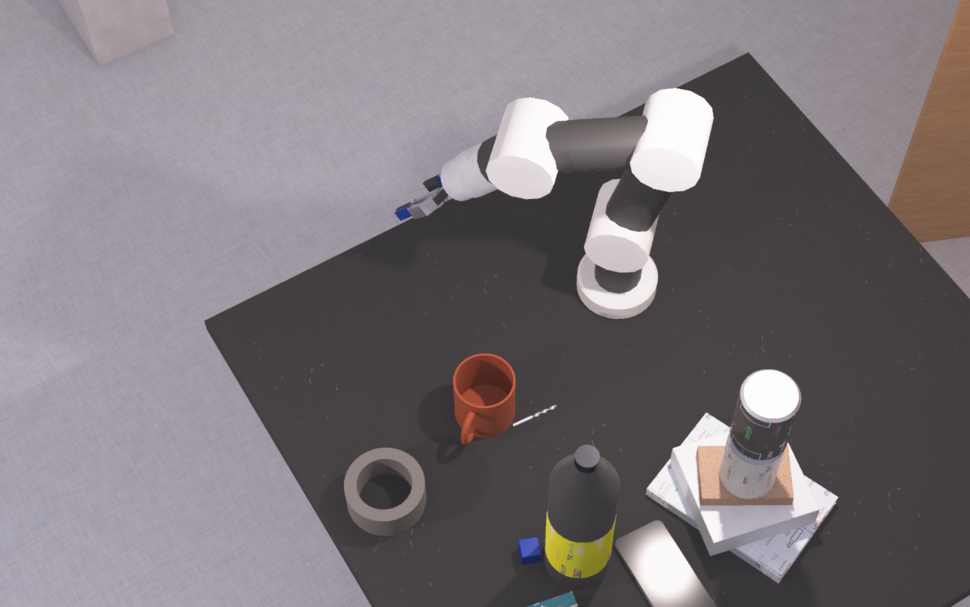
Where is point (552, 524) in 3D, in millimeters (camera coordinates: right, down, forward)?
(85, 278, 2043)

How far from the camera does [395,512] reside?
85.82 inches

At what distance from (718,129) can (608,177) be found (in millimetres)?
201

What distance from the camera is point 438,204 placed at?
2248mm

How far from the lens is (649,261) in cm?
240.4

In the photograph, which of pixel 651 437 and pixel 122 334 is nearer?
pixel 651 437

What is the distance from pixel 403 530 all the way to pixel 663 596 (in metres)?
0.362

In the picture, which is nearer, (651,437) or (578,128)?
(578,128)

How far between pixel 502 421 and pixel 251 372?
1.235 feet

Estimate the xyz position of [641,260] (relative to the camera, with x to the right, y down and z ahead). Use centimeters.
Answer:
(21.8, -6.0, 226.0)

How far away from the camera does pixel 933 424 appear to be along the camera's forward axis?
2296 millimetres

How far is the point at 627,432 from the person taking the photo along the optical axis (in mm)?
2294

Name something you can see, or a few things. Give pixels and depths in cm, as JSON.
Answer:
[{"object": "can", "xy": [765, 414], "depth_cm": 196.1}, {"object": "mug", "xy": [483, 396], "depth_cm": 232.2}]

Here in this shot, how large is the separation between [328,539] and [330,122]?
3.172ft

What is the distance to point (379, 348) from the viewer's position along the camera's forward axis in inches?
93.29

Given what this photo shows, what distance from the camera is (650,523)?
221.1 cm

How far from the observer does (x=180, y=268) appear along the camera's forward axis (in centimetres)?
329.2

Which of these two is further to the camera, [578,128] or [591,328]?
[591,328]
